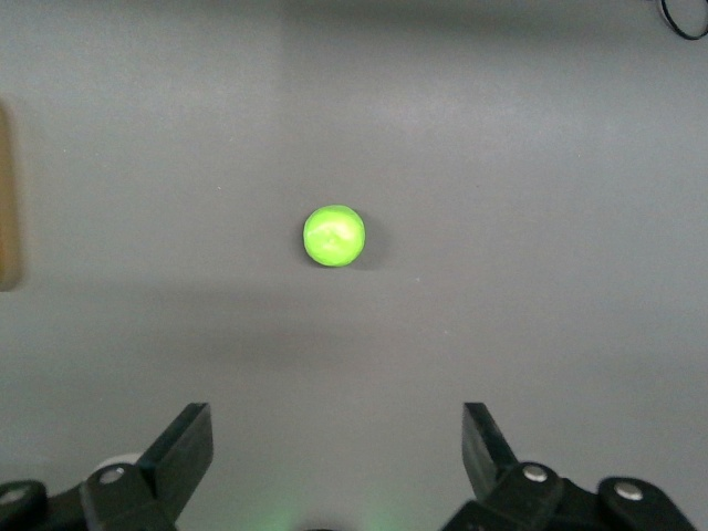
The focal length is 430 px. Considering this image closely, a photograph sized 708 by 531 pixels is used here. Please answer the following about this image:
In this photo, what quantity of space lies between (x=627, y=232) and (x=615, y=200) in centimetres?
4.9

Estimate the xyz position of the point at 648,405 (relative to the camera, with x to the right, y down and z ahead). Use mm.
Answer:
(434, 205, 630)

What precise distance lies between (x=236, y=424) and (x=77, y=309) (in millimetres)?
282

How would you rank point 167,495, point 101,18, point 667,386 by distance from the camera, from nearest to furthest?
point 167,495 → point 101,18 → point 667,386

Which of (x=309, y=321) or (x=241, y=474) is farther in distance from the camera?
(x=241, y=474)

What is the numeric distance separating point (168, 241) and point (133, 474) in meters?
0.52

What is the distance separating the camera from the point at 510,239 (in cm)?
58.1

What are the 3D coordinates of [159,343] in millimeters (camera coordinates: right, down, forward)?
(-285, 110, 616)

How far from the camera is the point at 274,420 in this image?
0.64 meters

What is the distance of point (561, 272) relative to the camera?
0.59m

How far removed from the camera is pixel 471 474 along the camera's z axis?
0.14 meters

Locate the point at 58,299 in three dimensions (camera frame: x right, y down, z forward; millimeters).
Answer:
(-426, 46, 604)

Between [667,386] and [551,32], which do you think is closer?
[551,32]

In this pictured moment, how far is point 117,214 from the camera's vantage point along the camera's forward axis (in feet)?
1.90

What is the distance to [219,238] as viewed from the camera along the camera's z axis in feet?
1.92

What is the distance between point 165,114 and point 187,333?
30.0 centimetres

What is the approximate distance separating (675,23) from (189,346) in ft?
2.51

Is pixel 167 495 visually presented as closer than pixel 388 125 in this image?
Yes

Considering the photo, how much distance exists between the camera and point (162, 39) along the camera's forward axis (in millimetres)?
533

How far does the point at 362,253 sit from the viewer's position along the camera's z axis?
58.7 cm

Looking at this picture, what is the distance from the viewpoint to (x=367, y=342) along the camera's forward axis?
0.61m

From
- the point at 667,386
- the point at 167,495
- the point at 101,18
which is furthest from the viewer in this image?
the point at 667,386

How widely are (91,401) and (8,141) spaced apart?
38.0 centimetres
